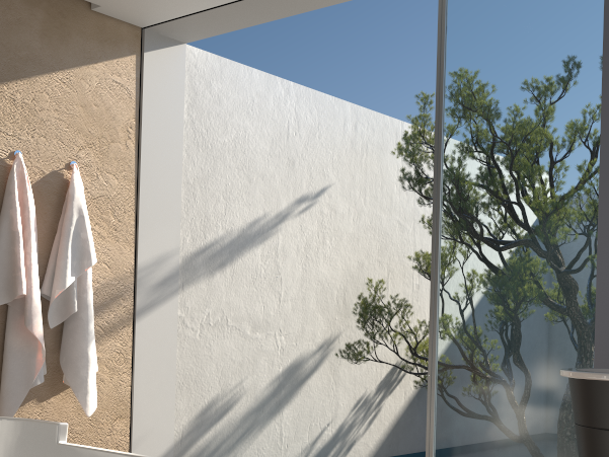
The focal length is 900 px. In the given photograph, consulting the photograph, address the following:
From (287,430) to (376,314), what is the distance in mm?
1141

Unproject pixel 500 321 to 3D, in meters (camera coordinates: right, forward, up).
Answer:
(0.90, 4.06, -0.43)

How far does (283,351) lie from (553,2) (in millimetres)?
3600

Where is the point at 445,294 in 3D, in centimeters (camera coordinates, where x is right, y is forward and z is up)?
(68, 427, -31)

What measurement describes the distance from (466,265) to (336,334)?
10.5ft

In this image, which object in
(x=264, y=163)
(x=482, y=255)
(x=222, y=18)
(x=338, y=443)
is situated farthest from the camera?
(x=338, y=443)

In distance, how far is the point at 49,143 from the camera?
17.9ft

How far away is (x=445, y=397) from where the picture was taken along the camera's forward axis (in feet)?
13.8

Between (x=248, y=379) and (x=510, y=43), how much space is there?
3.33 m

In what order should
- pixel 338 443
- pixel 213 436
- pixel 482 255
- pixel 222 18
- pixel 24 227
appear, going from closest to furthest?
pixel 482 255, pixel 24 227, pixel 222 18, pixel 213 436, pixel 338 443

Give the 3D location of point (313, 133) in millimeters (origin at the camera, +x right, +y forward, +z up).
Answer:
(78, 7224, 743)

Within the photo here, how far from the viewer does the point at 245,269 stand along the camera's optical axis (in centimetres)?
658

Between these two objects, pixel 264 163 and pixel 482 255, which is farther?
pixel 264 163

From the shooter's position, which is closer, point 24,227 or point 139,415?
point 24,227

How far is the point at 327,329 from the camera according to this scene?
7224 millimetres

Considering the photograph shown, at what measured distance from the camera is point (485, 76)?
168 inches

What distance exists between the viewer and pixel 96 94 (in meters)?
5.73

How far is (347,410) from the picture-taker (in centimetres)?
735

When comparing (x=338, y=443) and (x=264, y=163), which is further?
(x=338, y=443)

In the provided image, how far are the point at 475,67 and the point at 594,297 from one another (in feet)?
4.13

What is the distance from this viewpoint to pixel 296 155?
7060 mm

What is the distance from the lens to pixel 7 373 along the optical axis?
508 centimetres

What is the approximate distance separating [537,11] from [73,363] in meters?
3.21
